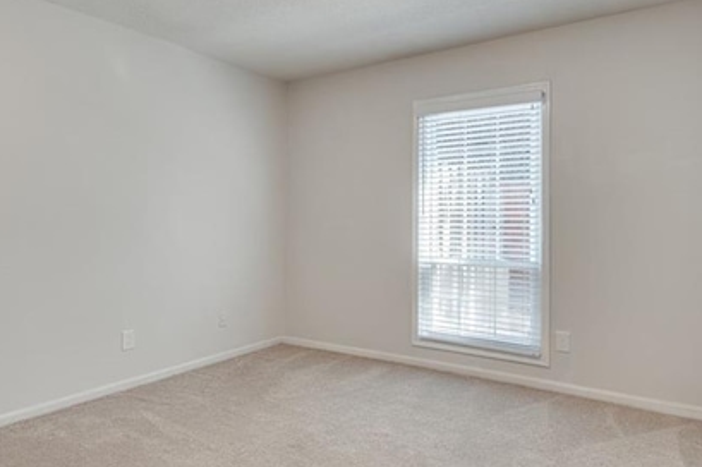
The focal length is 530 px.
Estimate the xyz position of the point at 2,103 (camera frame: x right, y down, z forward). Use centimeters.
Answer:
(-202, -75, 309)

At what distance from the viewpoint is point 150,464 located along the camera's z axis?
8.59ft

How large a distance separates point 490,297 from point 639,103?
1.66 metres

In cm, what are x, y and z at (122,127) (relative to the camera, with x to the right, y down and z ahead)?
(-159, -74, 372)

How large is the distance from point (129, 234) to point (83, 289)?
0.49 meters

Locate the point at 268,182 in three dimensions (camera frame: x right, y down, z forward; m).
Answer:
(-0.77, -0.48, 4.97)

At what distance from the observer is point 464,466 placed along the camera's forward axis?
8.55 feet

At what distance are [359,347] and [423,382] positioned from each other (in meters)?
0.90

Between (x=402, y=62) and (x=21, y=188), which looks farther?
(x=402, y=62)

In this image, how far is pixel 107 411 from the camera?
3350 mm

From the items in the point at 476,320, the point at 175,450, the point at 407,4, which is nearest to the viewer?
the point at 175,450

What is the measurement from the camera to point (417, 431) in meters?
3.03

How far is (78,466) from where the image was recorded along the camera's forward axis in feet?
8.52

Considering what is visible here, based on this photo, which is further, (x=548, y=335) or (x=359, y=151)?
(x=359, y=151)

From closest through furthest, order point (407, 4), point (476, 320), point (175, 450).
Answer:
point (175, 450) → point (407, 4) → point (476, 320)

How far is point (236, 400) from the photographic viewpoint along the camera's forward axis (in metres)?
3.53

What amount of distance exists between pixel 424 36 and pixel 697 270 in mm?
2356

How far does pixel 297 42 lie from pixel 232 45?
1.70ft

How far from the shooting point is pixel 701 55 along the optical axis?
124 inches

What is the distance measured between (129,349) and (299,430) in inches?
59.7

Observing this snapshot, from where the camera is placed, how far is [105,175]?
11.9 feet

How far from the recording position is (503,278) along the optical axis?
12.9 ft

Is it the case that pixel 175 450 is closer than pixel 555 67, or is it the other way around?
pixel 175 450
